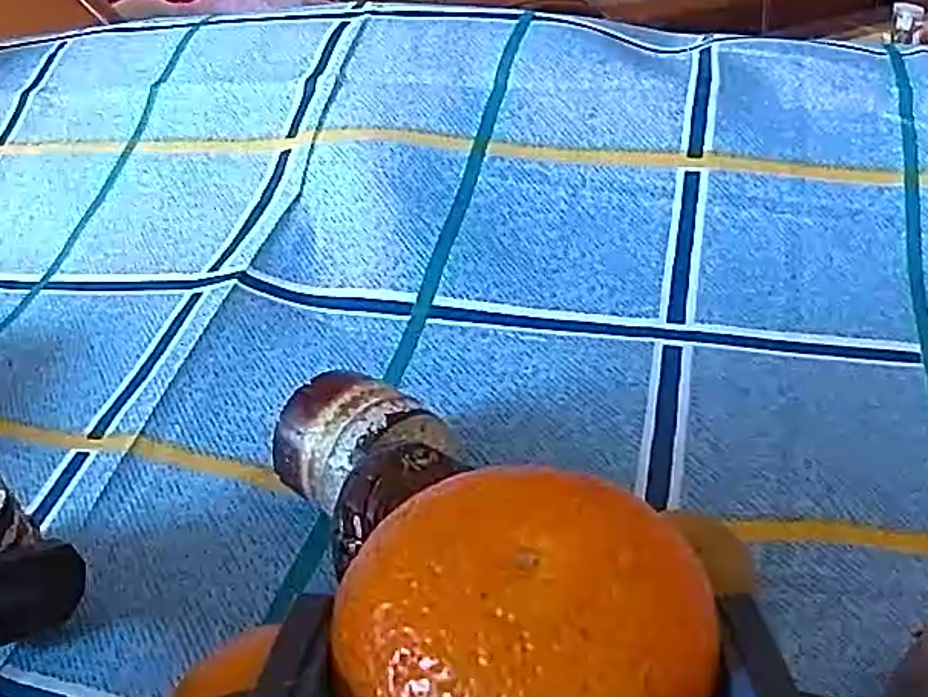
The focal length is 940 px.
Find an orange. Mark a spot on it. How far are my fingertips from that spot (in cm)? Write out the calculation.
Where the fingertips would meet: at (523, 632), depth ≈ 12.9 cm
Orange: at (526, 645), depth ≈ 9.8 cm
Ahead = object depth - fingertip depth = 9.8 - 12.9 = -3.1 cm
Right of the fingertips ≈ 0.0 cm
Down from the fingertips ≈ -0.7 cm
Total distance = sqrt(ahead^2 + right^2 + down^2) = sqrt((-3.1)^2 + 0.0^2 + (-0.7)^2) = 3.2 cm
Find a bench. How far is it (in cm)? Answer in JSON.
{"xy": [813, 316], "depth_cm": 28.0}
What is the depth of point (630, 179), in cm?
32.2
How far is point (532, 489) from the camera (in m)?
0.11
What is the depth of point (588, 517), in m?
0.11
